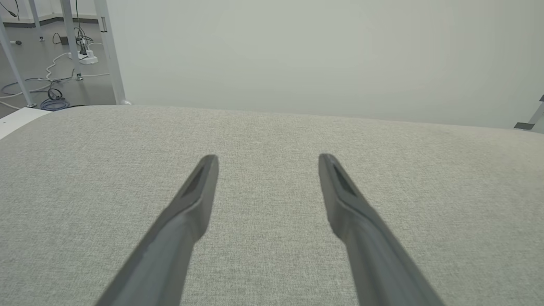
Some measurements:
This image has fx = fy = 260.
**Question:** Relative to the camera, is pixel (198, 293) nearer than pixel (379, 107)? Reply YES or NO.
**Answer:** YES

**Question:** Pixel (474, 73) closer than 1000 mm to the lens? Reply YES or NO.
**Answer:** YES

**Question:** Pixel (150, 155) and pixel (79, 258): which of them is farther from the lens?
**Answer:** pixel (150, 155)

